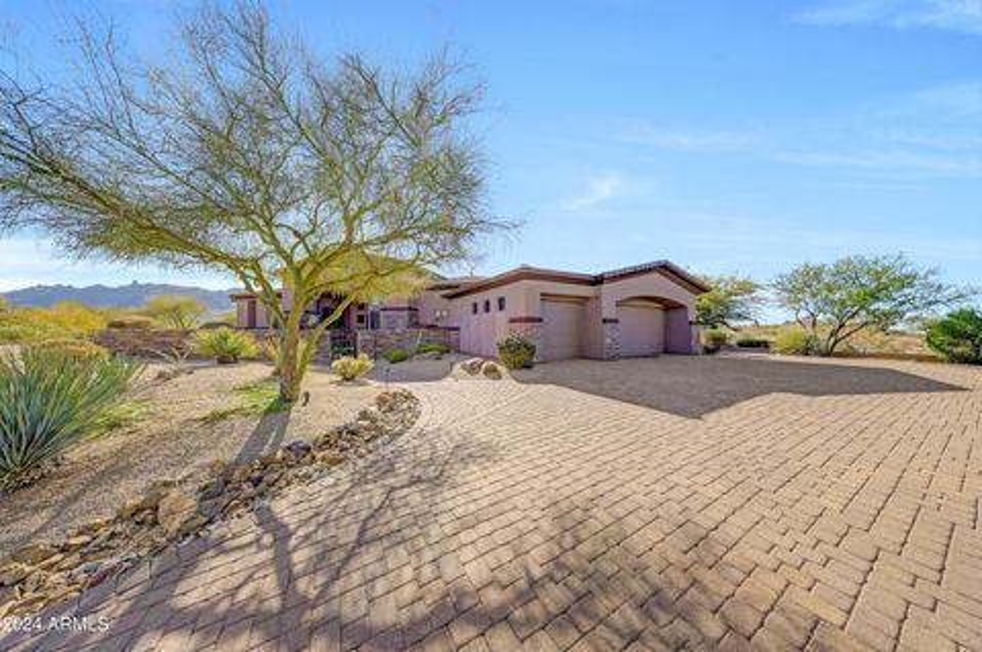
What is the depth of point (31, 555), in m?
2.777
